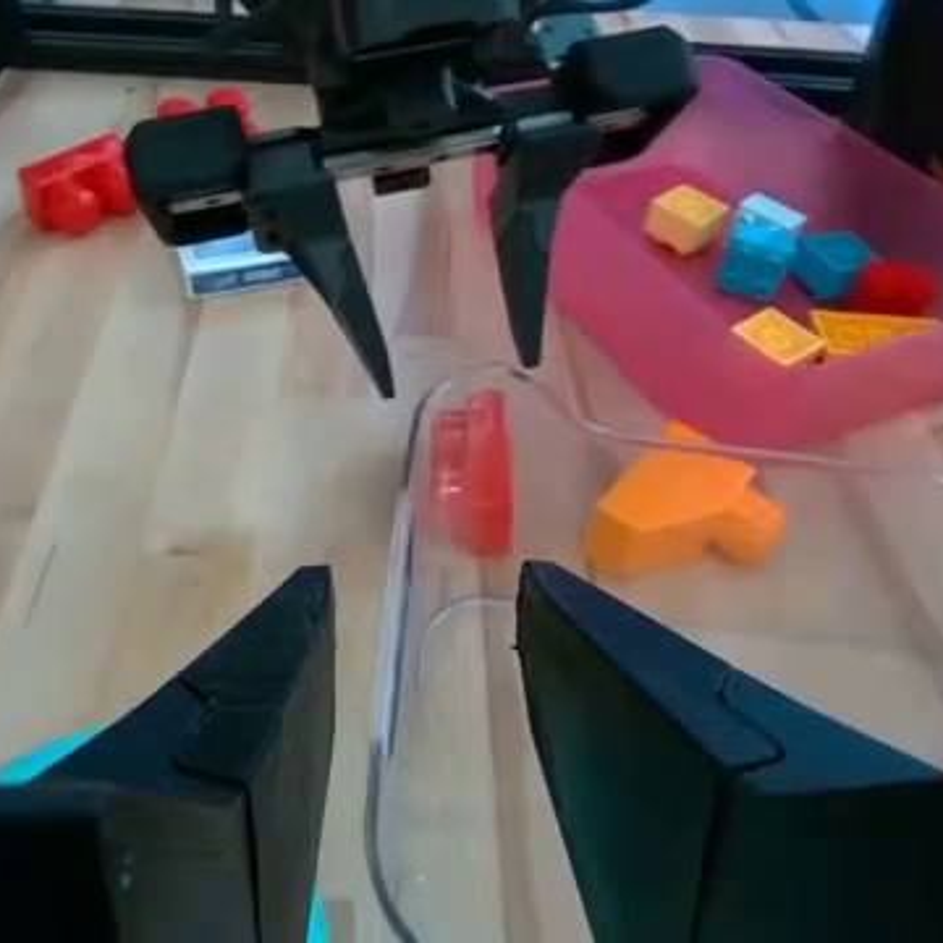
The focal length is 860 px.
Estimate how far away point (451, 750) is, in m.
0.28
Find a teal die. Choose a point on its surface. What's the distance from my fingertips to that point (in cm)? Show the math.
Where the fingertips would meet: pixel (445, 614), depth: about 10.9 cm
Teal die: pixel (829, 260), depth: about 44.9 cm
Forward = object depth - fingertip depth = 44.9 - 10.9 = 34.0 cm
Right of the fingertips: about 23.7 cm
Down from the fingertips: about -12.8 cm
Total distance = sqrt(forward^2 + right^2 + down^2) = sqrt(34.0^2 + 23.7^2 + (-12.8)^2) = 43.4 cm
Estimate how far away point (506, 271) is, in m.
0.30
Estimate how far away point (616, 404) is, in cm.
40.3
